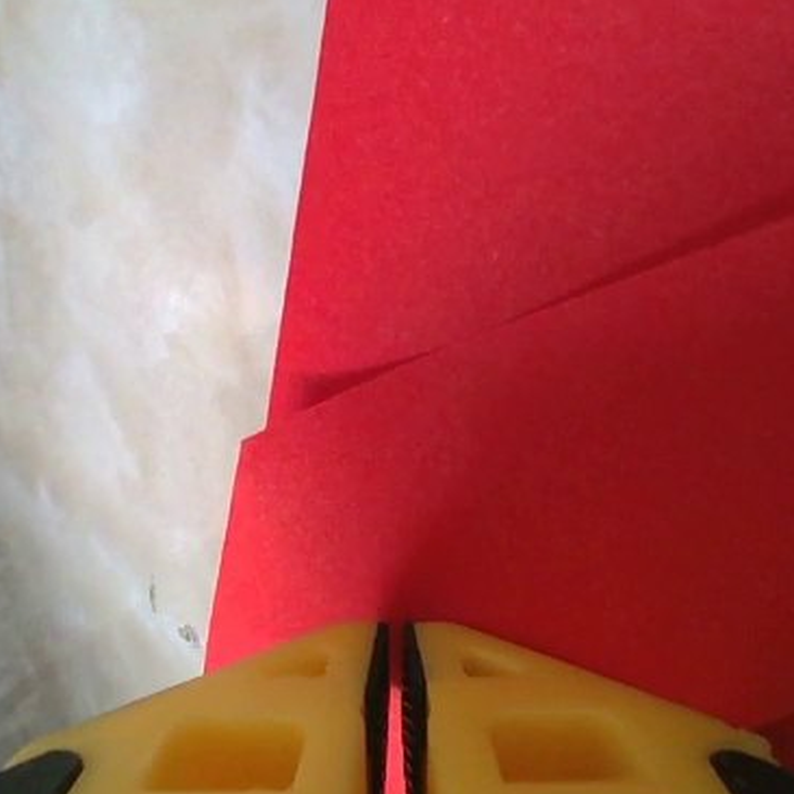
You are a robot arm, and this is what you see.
You're trying to reach the red paper @ (575,90). Move left or right? right
wrist camera vertical offset from the gripper's centerline to the red paper @ (575,90)
(in millimeters) Number only. Positive means up. 61
